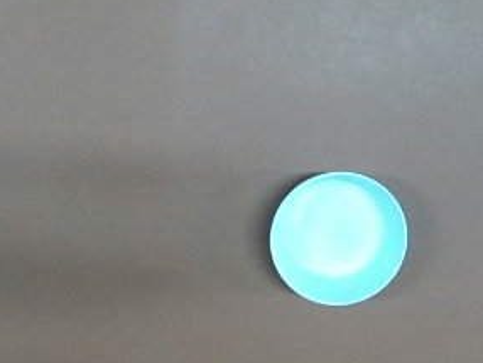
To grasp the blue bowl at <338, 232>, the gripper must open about 119 millimeters.
